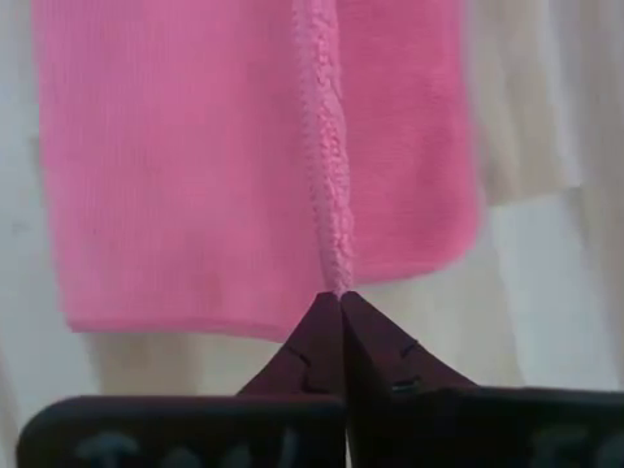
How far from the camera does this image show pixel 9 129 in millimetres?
158

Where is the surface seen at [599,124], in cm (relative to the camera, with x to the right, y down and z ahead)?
(12.4, -4.7, 18.8)

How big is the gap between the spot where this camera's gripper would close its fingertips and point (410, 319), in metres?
0.08

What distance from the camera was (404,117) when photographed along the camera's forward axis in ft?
0.55

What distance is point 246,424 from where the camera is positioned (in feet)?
0.11

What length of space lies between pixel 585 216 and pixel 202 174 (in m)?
0.17

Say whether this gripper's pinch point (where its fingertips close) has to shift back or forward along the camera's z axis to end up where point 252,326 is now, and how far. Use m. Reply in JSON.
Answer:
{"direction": "forward", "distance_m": 0.053}

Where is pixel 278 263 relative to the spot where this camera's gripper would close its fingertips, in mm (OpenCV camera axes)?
(-17, -8, 51)

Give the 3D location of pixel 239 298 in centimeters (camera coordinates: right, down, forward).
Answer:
(-2.8, 2.5, 16.2)

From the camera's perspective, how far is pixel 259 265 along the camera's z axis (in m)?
0.16

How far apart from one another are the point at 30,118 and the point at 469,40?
7.11 inches

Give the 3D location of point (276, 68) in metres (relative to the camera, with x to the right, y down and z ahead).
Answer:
(-0.014, -0.063, 0.159)

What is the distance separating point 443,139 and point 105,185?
0.14m

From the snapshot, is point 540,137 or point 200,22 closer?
point 200,22

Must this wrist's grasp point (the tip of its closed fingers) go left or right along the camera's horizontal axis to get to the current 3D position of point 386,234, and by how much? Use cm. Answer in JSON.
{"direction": "right", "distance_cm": 2.5}

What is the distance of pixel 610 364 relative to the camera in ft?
0.64

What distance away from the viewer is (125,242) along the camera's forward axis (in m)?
0.16

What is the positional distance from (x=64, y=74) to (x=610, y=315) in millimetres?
251

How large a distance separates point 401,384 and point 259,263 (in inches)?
4.13

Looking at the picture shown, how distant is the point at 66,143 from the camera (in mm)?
158

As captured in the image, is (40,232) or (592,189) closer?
(40,232)

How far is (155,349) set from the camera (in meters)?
0.17

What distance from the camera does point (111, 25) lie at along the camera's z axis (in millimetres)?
157

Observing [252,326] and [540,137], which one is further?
[540,137]

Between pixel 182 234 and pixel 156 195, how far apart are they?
0.059 ft
